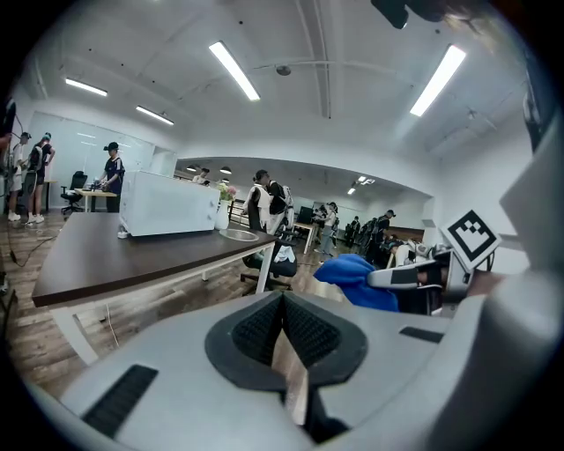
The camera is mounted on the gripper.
How far into the scene is the surface at (340, 151), counting from the camera? Roughly is fine.
2.7 m

depth from camera for the plate at (238, 234)
Roughly is fine.
0.9 m

In terms of distance from the camera, by what margin does the surface at (248, 242) exceed the surface at (190, 252)? Roughly is fine.
0.3 m

Taking depth into account, what's the distance between the plate at (238, 234) and the surface at (204, 162)? Roughly is fine.
5.1 m

For this image, is the camera closer to the microwave at (167, 204) or not, when compared with the cloth at (352, 273)? Yes or no?
no

When you look at this picture and think about how far things are from the camera, which would you say is nearer, the surface at (330, 110) or the surface at (235, 175)?
the surface at (330, 110)

